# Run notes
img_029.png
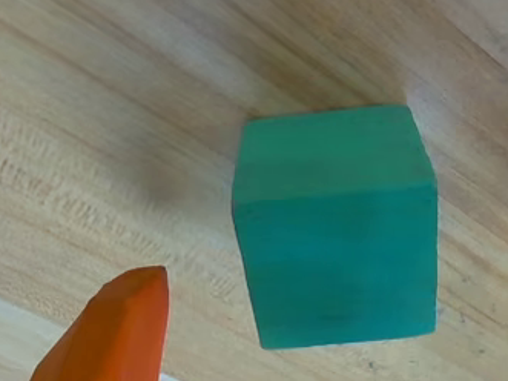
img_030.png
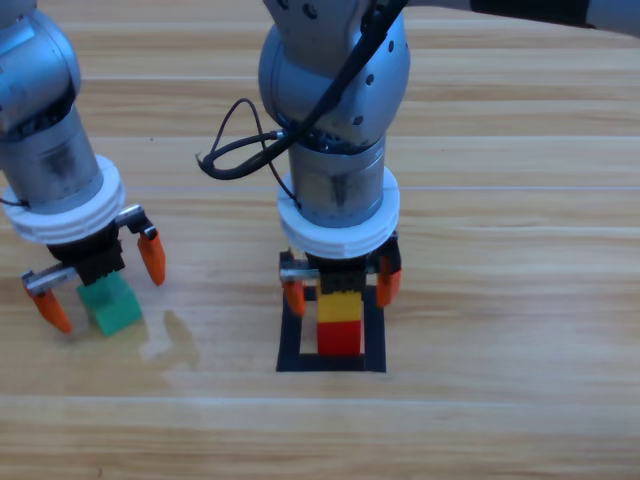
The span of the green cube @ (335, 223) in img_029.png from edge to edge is 0.04 m.
